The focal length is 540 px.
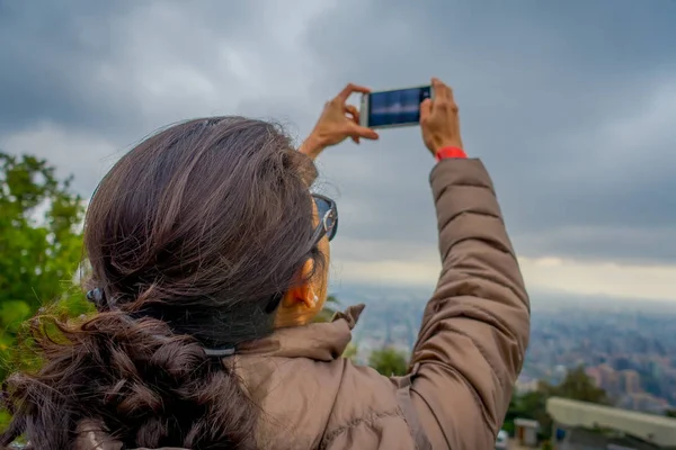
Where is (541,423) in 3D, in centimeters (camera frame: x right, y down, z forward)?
(73, 71, 195)

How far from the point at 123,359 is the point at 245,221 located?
20cm

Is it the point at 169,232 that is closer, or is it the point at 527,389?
the point at 169,232

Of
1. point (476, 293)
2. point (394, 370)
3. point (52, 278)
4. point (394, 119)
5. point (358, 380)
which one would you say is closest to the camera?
point (358, 380)

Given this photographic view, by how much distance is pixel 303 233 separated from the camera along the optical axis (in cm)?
70

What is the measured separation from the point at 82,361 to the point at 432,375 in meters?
0.45

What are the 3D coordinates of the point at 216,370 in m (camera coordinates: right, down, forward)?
(-0.14, 0.17, 0.64)

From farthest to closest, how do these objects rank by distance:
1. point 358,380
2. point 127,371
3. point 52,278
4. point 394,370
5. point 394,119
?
point 52,278 → point 394,370 → point 394,119 → point 358,380 → point 127,371

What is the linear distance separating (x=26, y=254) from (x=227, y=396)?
216 cm

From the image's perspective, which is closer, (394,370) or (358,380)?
(358,380)

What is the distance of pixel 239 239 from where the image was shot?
2.10 feet

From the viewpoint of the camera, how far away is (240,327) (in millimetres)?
680

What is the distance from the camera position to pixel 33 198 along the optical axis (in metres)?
4.57

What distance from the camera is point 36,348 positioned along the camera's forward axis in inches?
28.7

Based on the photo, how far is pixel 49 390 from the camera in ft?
2.06

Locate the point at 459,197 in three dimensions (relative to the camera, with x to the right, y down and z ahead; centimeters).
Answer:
(22, -5, 99)

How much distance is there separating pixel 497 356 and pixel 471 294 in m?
0.11

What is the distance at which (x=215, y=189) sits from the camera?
0.63 m

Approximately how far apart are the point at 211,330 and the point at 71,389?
0.17m

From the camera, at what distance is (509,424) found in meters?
1.97

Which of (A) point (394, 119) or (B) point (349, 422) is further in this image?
(A) point (394, 119)

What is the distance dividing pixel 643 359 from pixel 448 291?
111cm

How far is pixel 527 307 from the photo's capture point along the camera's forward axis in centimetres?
88
